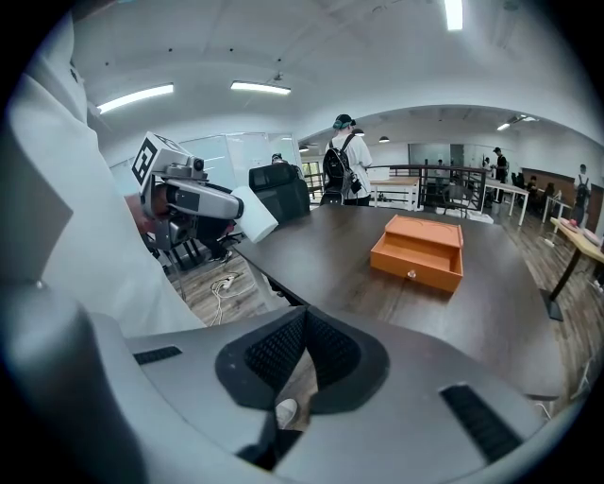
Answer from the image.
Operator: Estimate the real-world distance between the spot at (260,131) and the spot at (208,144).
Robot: Looks like 1412 mm.
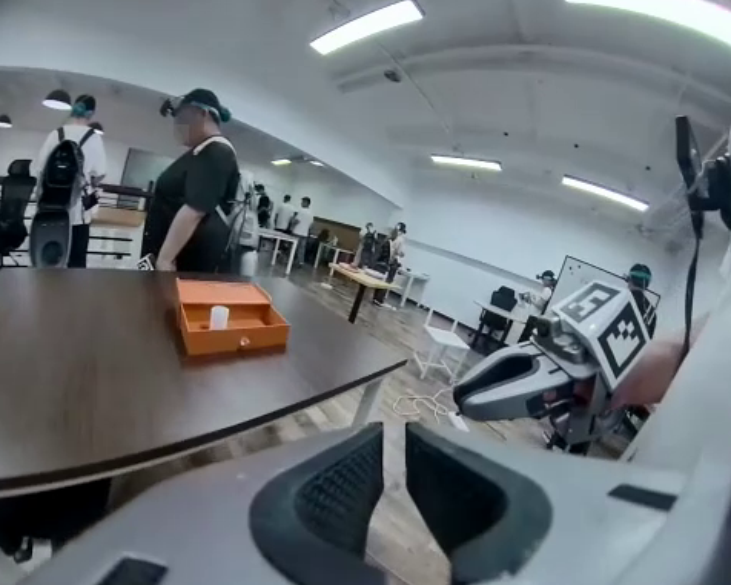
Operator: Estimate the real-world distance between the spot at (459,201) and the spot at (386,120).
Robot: Looks like 2420 mm.
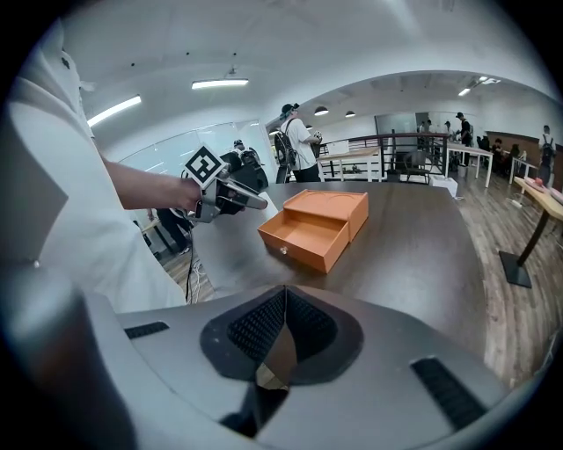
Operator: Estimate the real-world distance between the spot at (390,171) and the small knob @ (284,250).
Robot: Looks like 3065 mm.
